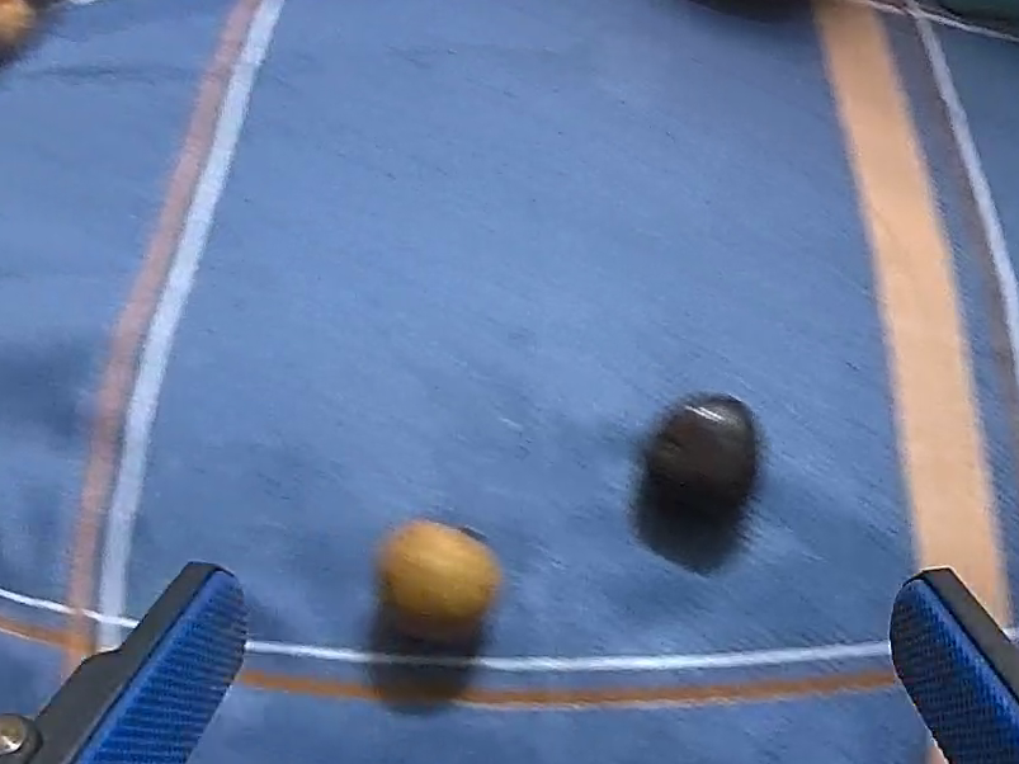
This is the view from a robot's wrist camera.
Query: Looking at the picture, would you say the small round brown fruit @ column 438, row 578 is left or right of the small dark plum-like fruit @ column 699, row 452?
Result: Left.
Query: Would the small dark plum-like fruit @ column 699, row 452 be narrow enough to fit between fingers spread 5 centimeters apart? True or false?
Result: True.
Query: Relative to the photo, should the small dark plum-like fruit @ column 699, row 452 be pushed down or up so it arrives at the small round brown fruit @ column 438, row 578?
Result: Down.
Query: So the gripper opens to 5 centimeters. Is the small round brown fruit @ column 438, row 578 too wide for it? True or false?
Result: False.
